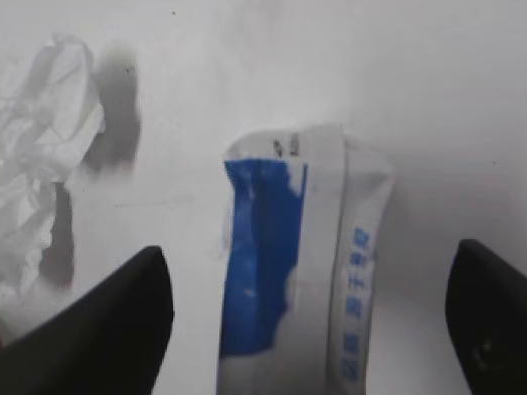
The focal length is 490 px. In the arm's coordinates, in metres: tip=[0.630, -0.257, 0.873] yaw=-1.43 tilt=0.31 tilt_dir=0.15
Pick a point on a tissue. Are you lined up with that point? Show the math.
Tissue: at (45, 129)
Where the gripper would land: (312, 285)
Offset right in the image ≈ -0.089 m
Offset up in the image ≈ 0.038 m
Image right, in the arm's axes = (cos(yaw), sin(yaw)) = (cos(-1.43), sin(-1.43)) = (0.140, -0.990)
Image up, in the arm's axes = (-sin(yaw), cos(yaw)) = (0.990, 0.140)
Move = offset right · image right + offset up · image up = -0.089 · (0.140, -0.990) + 0.038 · (0.990, 0.140) = (0.025, 0.093) m
Goal = tip + move = (0.630, -0.257) + (0.025, 0.093) = (0.655, -0.164) m
Length of the move = √(0.025² + 0.093²) = 0.096 m
Lined up (within 0.02 m)? 0.096 ≥ 0.02, so no
